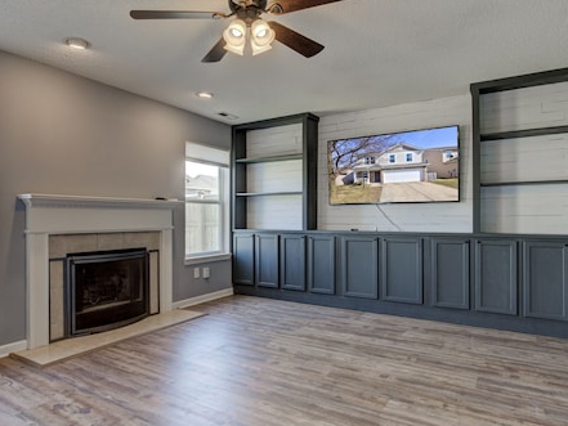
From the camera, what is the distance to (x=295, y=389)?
270 centimetres

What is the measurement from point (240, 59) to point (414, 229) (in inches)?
115

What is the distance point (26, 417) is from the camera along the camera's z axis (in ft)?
7.10

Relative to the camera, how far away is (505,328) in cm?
434

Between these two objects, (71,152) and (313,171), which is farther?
(313,171)

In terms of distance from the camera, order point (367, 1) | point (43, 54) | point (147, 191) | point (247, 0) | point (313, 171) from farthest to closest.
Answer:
1. point (313, 171)
2. point (147, 191)
3. point (43, 54)
4. point (367, 1)
5. point (247, 0)

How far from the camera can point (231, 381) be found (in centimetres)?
278

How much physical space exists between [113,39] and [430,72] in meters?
2.87

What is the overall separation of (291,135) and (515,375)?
12.6ft

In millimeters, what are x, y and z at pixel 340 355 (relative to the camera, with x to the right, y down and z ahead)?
(446, 1161, 3378)

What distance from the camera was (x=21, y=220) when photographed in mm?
3192

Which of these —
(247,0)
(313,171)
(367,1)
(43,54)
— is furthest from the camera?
(313,171)

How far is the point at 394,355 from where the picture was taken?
3436 millimetres

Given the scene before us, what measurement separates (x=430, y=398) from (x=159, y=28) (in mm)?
3082

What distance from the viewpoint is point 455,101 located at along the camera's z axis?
4.83 meters

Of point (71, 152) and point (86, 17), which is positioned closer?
point (86, 17)

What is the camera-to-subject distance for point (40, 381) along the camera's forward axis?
2633 millimetres

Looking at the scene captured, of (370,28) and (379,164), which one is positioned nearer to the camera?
(370,28)

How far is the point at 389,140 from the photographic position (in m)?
5.13

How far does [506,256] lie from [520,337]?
768 millimetres

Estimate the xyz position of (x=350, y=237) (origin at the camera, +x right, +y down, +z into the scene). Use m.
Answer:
(0.80, 0.30, 5.07)

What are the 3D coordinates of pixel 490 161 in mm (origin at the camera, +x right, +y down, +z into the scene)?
(2175, -554, 4587)

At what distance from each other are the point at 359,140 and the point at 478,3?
266cm
